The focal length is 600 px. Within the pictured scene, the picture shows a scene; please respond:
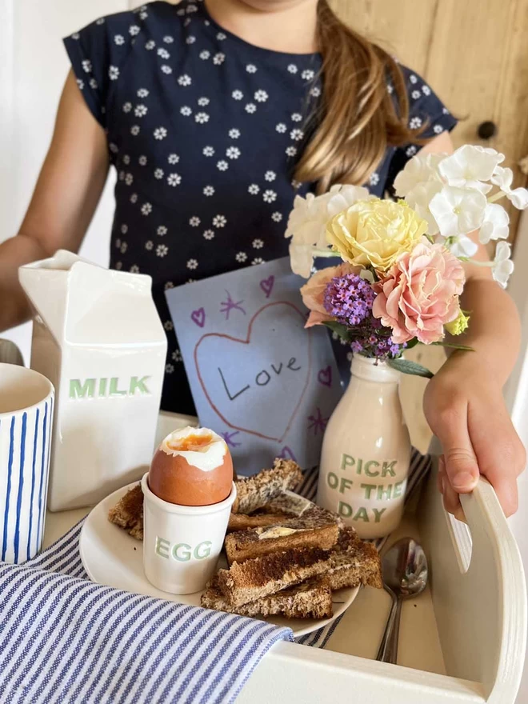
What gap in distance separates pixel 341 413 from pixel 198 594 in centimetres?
20

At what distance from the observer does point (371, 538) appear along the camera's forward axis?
1.74 feet

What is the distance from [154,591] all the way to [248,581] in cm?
8

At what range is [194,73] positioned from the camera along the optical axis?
79 centimetres

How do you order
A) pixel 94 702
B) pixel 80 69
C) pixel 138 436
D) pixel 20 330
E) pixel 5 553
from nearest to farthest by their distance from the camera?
1. pixel 94 702
2. pixel 5 553
3. pixel 138 436
4. pixel 80 69
5. pixel 20 330

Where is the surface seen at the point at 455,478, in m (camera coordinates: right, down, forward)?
(0.14, 0.09, 0.43)

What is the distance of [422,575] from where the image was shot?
48 centimetres

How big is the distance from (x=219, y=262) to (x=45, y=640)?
1.74 ft

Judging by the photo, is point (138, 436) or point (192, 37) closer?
point (138, 436)

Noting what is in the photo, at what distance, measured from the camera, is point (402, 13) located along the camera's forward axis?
1.50m

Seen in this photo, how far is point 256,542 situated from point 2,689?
18cm

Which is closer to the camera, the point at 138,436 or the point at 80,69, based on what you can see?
the point at 138,436

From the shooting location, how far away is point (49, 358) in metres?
0.50

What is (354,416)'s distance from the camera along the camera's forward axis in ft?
1.73

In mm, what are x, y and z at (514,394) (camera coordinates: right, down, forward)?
(534, 91, 1287)

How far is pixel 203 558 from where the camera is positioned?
425 mm

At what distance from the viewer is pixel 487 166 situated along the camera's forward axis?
479 millimetres

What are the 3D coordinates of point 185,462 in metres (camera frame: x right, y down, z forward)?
(-0.05, 0.07, 0.40)

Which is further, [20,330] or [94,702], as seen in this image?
[20,330]

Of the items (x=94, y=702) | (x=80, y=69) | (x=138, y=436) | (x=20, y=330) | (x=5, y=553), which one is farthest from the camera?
(x=20, y=330)

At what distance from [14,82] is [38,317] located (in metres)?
0.96

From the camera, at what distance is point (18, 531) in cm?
43

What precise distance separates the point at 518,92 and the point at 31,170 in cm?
120
